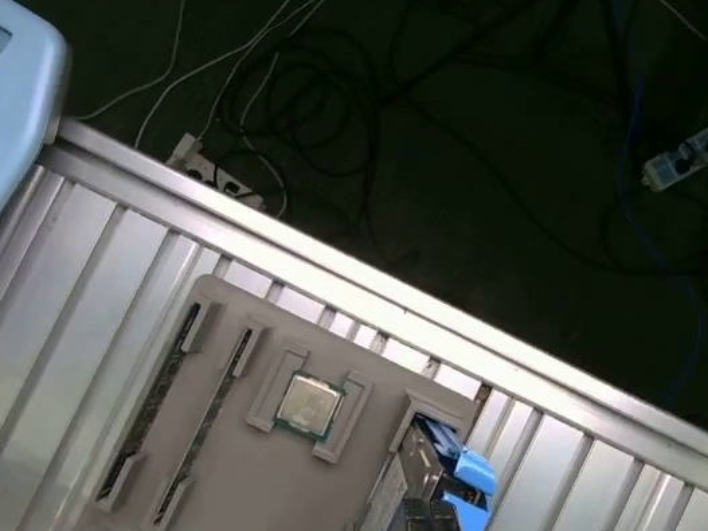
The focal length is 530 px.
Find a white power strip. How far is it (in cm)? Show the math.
Position in the image: (688, 155)
Opposite edges: (681, 142), (698, 172)
Apparent size = sqrt((698 - 681)**2 + (172 - 142)**2) = 34 px
Actual size ~ 7.7 cm
Depth = focal length * actual size / apparent size = 530 * 7.7 / 34 = 120.0 cm
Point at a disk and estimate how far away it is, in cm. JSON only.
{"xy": [469, 473], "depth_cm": 20.0}
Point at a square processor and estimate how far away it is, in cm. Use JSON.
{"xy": [306, 405], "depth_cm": 34.2}
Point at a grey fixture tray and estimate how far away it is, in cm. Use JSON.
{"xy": [223, 526], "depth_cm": 35.2}
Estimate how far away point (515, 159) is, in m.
1.209
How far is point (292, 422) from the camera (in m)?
0.342
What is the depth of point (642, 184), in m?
1.219
